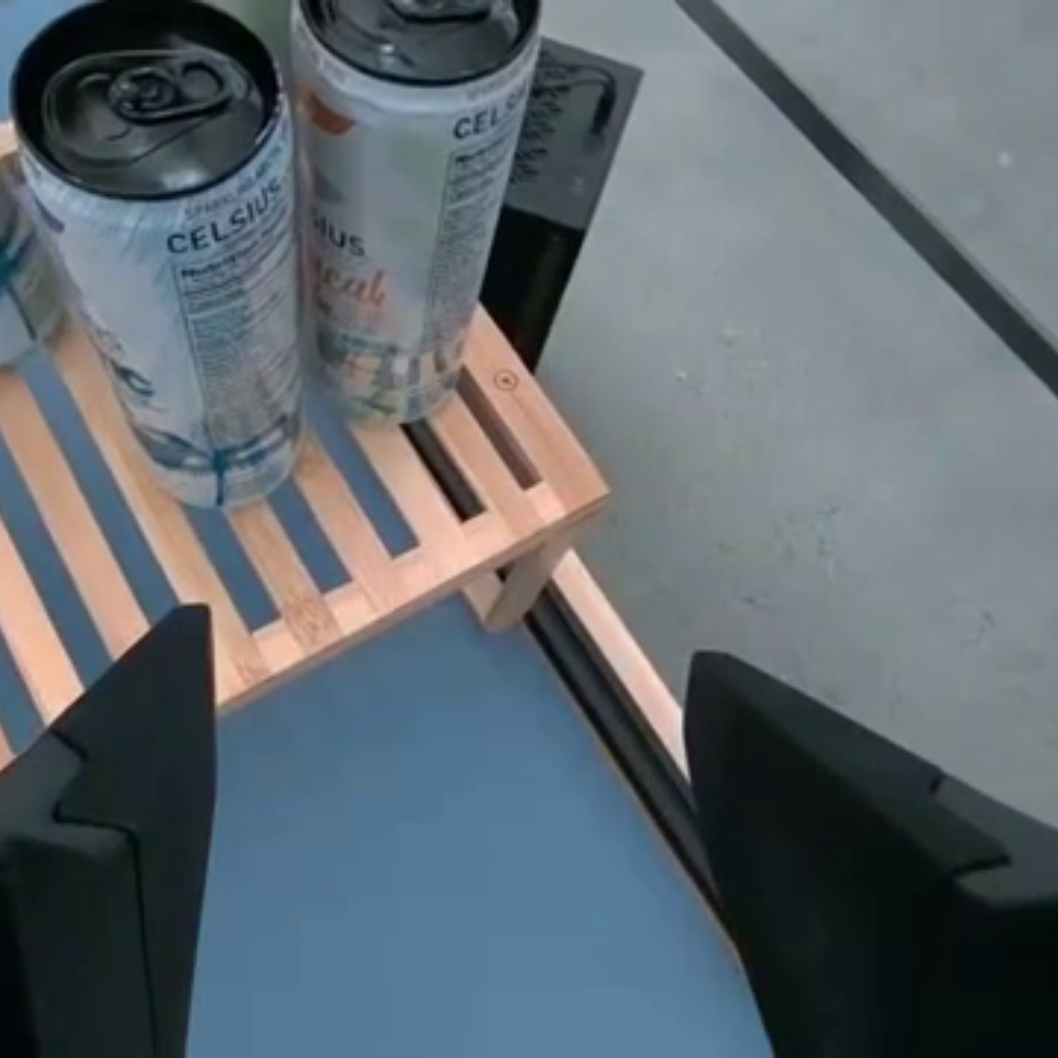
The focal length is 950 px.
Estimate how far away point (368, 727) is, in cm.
46.7
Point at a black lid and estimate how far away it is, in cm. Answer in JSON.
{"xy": [424, 42], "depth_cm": 20.4}
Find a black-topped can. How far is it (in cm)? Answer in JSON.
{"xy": [148, 89], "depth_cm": 19.1}
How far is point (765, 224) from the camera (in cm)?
167.5
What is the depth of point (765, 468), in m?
1.482
